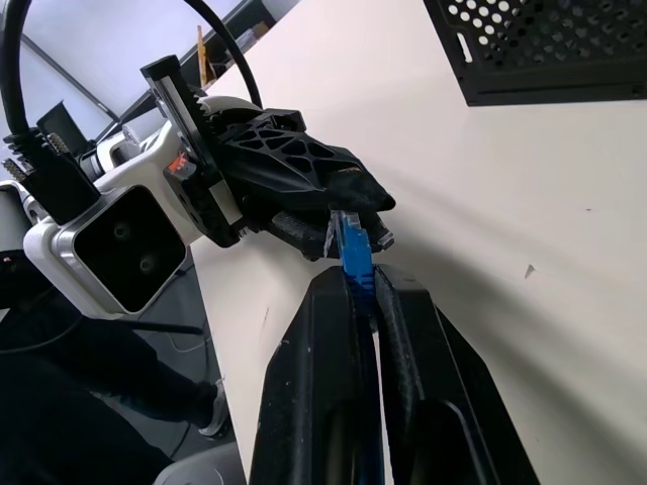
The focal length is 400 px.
Prompt: how far past the spot at <373, 272> is the spot at <197, 119>, depth-wise
Reply in plain English.
Response: Relative to the spot at <373, 272>, the spot at <197, 119> is further back by 2.3 inches.

Prompt: Could you estimate how much farther the spot at <607, 205> is from the camera than the spot at <373, 296>? Reply in plain English.
Response: Seen from the camera, the spot at <607, 205> lies further off than the spot at <373, 296> by about 3.2 inches.

Prompt: what depth is the spot at <147, 119> at
Reply in plain English.
Response: The z-distance from the camera to the spot at <147, 119> is 8.5 inches.

